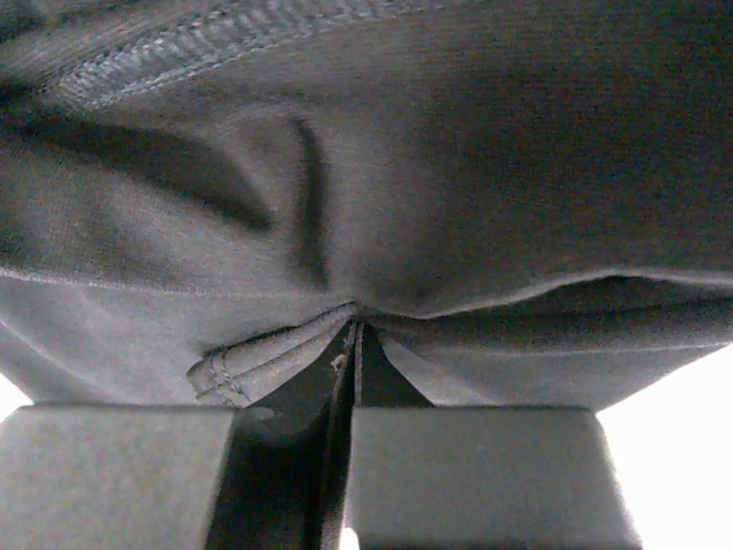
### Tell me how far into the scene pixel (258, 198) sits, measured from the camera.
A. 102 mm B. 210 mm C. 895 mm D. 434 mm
A

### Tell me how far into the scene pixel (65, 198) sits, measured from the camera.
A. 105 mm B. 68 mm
A

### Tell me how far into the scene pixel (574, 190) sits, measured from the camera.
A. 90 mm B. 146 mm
A

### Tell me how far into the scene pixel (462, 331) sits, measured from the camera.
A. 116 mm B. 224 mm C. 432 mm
A

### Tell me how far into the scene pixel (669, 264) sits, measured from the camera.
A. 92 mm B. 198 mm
A

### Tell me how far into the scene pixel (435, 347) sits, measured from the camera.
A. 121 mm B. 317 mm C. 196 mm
A

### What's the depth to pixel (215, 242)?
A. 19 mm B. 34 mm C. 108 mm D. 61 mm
C

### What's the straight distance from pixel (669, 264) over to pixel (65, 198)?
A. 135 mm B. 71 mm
A

